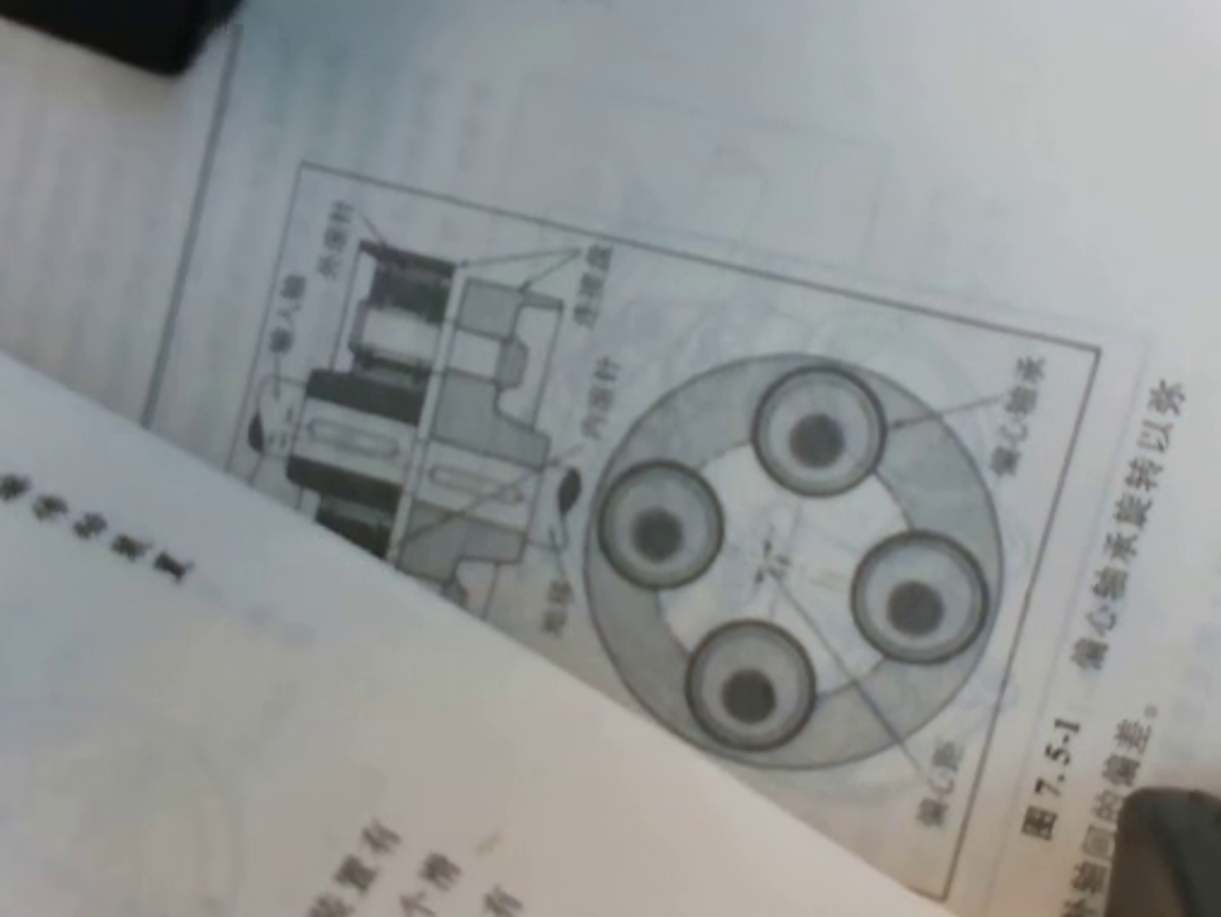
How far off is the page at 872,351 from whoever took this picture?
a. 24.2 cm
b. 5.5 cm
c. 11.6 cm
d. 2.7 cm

c.

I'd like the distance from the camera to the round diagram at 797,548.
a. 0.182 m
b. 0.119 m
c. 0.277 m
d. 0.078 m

b.

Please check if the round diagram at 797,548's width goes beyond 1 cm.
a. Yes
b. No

a.

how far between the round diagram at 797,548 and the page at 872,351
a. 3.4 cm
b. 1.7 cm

b.

